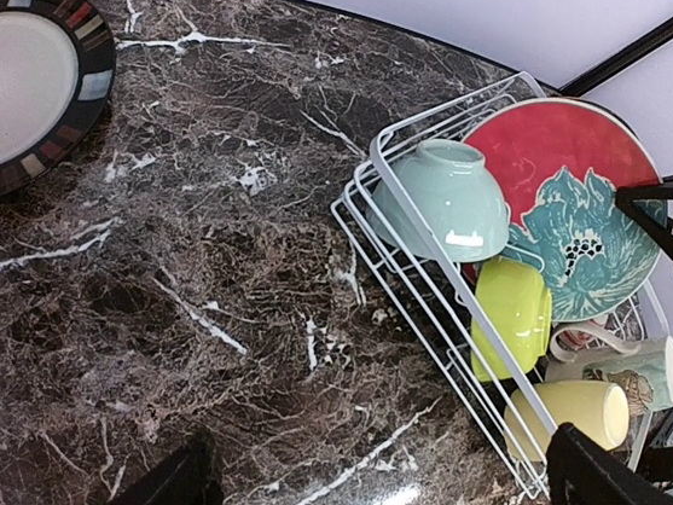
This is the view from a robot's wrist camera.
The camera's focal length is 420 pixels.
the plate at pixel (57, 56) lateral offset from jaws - Left by 26.4 cm
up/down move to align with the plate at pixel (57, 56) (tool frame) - Up by 12.1 cm
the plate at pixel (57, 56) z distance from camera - 24.6 cm
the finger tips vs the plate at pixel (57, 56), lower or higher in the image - Lower
